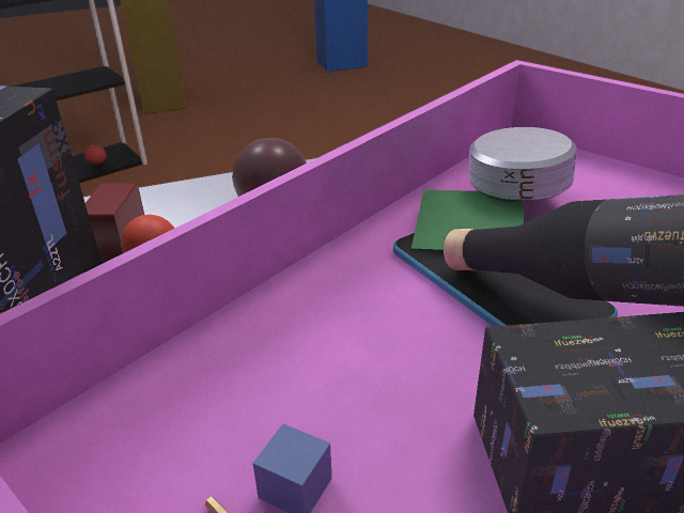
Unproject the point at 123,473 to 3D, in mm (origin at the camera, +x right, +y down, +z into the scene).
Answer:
(-117, 116, 339)

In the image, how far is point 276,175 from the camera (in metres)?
0.525

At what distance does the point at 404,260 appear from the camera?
1.625 feet

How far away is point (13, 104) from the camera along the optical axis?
356 mm

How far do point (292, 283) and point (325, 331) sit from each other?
61mm

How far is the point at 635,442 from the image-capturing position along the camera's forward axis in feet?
0.922

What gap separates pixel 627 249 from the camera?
0.344 meters

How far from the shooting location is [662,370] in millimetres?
303

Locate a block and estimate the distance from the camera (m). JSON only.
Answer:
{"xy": [112, 215], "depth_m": 0.492}

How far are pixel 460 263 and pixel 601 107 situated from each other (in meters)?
0.278

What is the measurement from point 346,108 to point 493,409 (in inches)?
98.16

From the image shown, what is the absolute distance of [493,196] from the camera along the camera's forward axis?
52.7 cm

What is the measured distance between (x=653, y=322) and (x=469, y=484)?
0.410 feet

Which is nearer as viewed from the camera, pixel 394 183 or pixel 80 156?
pixel 394 183

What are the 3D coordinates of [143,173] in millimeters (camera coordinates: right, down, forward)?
(-705, -294, 2258)

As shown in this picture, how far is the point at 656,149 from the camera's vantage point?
0.605 metres

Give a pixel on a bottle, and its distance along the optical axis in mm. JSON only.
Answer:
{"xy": [639, 250], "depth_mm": 339}

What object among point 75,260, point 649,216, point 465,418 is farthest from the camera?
point 75,260

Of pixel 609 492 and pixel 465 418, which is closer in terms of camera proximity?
pixel 609 492
